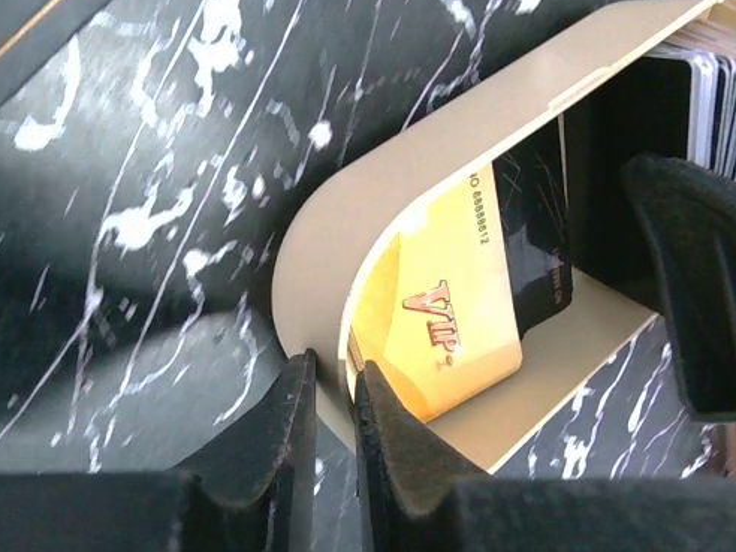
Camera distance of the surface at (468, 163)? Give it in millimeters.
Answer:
Its depth is about 138 mm.
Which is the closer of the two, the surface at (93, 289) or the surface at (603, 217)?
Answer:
The closer one is the surface at (93, 289).
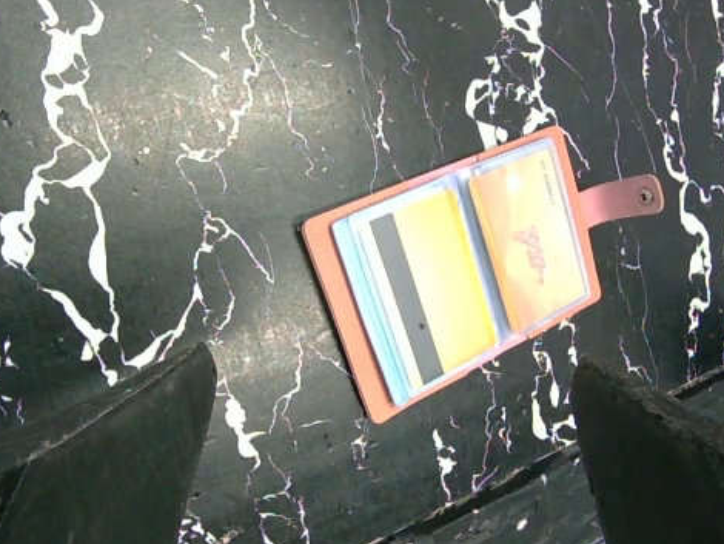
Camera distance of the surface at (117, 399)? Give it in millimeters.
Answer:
Its depth is about 107 mm.
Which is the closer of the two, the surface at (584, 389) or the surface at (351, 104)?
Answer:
The closer one is the surface at (584, 389).
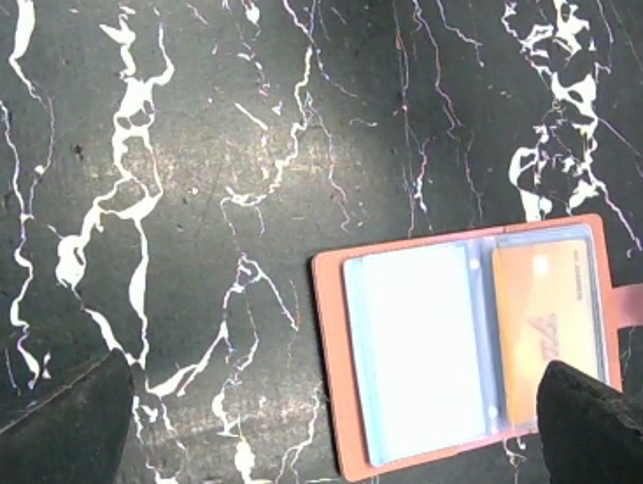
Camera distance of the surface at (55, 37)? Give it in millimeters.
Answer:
Its depth is about 282 mm.
